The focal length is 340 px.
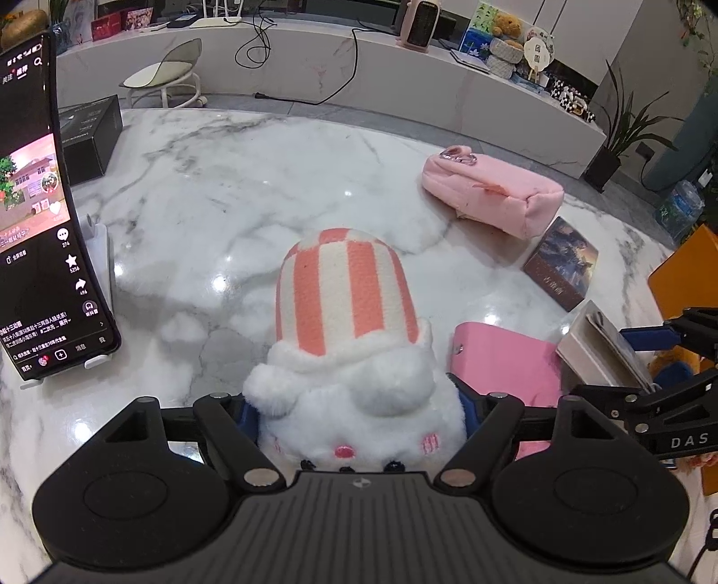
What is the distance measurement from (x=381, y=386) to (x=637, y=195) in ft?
8.419

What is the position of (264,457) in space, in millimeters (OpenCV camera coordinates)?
(-22, 36, 68)

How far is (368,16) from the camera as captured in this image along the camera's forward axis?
3.641 ft

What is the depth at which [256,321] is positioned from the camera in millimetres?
188

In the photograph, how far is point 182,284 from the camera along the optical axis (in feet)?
0.621

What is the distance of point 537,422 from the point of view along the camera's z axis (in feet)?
0.289

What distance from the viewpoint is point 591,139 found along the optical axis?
117.4cm

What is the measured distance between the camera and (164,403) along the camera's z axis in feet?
0.490

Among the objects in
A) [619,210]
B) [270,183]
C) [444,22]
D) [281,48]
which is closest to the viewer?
[270,183]

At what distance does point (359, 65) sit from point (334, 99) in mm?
181

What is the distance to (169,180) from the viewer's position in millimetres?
236

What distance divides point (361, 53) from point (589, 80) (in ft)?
3.898

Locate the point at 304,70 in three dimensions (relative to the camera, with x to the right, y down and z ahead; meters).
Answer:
(-0.216, -0.877, 1.048)

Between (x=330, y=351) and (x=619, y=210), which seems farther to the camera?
(x=619, y=210)

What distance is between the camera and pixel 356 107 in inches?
46.81

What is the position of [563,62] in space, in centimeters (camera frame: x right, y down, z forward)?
(97.5, -114.6, 108.1)

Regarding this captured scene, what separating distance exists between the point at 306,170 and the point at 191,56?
1.101 meters

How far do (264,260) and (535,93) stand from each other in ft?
4.908

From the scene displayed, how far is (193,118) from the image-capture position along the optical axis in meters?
0.293

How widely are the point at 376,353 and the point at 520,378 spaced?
0.124 meters

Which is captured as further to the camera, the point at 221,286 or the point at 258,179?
the point at 258,179

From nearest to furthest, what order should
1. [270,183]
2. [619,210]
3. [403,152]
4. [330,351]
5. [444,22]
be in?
[330,351]
[270,183]
[403,152]
[444,22]
[619,210]
